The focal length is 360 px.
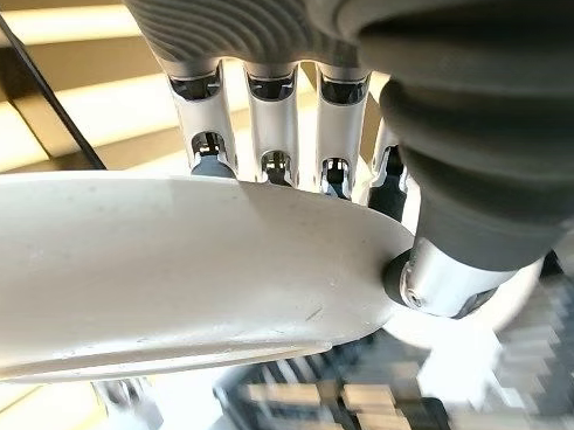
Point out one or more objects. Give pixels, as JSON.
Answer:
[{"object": "plate", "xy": [133, 277]}]

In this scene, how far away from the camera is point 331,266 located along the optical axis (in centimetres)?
9.0

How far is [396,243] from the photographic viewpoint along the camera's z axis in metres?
0.11

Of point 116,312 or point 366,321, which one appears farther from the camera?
point 366,321

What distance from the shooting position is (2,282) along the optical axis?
0.219ft

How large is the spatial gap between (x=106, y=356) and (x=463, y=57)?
82 mm

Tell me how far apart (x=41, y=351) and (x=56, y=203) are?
28 mm

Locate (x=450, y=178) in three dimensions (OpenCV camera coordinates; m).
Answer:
(0.028, -0.006, 0.063)

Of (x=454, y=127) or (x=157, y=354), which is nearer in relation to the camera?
(x=454, y=127)

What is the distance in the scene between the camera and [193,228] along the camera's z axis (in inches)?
3.00

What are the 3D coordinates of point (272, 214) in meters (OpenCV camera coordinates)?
(-0.003, 0.000, 0.084)

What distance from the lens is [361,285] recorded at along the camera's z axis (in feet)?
0.32

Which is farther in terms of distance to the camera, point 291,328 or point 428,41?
point 291,328

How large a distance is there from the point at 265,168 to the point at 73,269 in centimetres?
9.6

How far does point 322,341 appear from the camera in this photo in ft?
0.32

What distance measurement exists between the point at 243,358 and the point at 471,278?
11.9cm

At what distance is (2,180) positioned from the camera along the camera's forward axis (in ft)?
0.23

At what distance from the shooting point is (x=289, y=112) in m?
0.14
